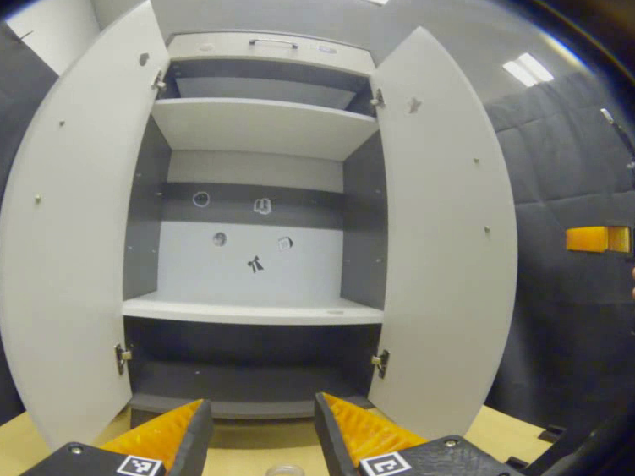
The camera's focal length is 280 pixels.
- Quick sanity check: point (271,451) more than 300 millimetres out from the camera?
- Yes.
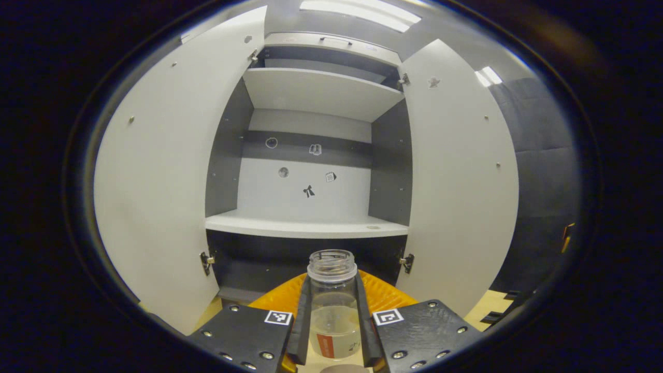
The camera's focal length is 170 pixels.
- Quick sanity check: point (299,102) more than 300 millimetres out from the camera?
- Yes.
